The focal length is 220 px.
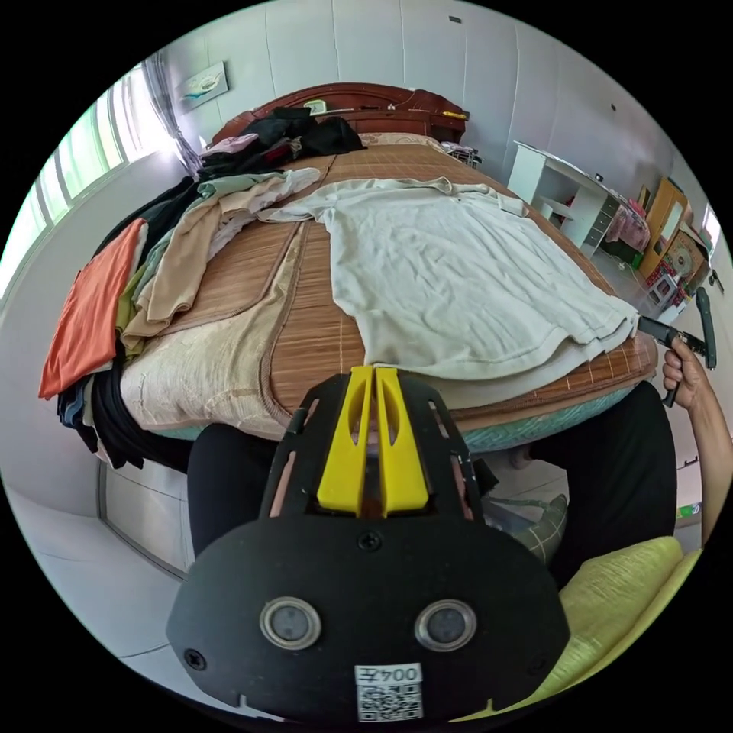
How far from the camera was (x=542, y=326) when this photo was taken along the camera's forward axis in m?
0.21

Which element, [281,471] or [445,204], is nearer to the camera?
[281,471]

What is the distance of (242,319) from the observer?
26.2 centimetres

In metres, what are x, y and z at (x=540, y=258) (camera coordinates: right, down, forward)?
(0.366, -0.246, 0.334)

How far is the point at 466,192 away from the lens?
0.49m

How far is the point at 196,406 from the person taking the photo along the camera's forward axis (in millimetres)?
209

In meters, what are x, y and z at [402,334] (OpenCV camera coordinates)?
(0.036, -0.042, 0.226)

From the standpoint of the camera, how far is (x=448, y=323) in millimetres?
240

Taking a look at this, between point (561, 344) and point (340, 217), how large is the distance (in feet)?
1.54

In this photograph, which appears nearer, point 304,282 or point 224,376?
point 224,376

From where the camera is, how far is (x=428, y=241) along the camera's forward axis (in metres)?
0.35

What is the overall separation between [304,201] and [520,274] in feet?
1.83

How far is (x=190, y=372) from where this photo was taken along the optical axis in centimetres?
20.5

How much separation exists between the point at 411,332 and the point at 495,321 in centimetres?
11.1

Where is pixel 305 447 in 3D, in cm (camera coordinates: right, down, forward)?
(-2.3, 2.7, 7.6)

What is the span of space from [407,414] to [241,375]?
18.6 cm

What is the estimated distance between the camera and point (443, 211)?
427 millimetres

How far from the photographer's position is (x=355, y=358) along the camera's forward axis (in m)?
0.21

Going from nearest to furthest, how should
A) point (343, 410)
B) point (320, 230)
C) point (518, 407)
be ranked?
point (343, 410) → point (518, 407) → point (320, 230)

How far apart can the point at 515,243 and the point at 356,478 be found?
0.55 m

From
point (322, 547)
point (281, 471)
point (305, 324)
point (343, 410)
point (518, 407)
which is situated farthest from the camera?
point (305, 324)

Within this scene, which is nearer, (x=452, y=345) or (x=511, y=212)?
(x=452, y=345)

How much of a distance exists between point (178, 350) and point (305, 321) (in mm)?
194
